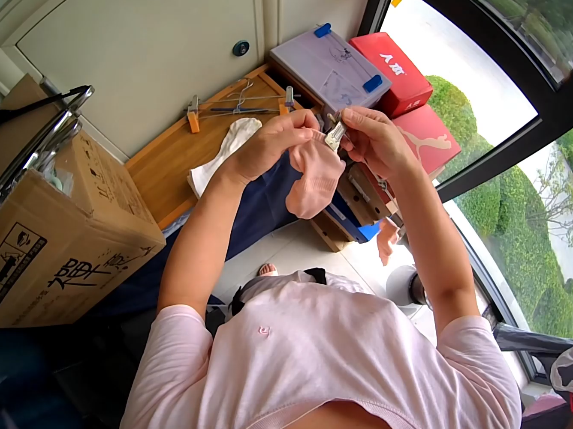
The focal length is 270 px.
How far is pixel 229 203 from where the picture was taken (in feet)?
1.06

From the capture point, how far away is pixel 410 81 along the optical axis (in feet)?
2.23

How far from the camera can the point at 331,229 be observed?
1234mm

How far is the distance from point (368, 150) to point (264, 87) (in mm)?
441

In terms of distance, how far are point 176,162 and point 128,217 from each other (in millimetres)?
229

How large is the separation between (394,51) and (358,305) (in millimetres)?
789

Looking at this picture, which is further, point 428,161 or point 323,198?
point 428,161

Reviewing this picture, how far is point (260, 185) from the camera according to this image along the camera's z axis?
709 mm

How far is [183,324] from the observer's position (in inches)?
10.55

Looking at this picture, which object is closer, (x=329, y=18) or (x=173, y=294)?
(x=173, y=294)

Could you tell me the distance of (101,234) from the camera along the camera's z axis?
0.33 metres

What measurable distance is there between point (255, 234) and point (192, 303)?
0.78m

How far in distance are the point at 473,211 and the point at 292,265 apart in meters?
4.21

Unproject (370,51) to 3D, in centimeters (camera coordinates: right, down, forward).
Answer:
(27.4, -51.1, 69.3)

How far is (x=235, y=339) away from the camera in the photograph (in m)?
0.25

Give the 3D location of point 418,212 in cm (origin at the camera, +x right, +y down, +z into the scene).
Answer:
(17.3, 0.1, 31.8)

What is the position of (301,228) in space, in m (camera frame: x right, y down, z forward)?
(0.075, 0.070, 1.307)

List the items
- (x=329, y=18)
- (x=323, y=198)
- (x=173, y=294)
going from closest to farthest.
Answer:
(x=173, y=294) → (x=323, y=198) → (x=329, y=18)

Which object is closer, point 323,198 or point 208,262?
point 208,262

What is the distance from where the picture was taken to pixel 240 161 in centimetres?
30.2

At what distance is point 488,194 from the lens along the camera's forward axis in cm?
381.4

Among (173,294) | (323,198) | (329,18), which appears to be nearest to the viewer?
(173,294)

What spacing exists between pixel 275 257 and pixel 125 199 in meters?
0.95
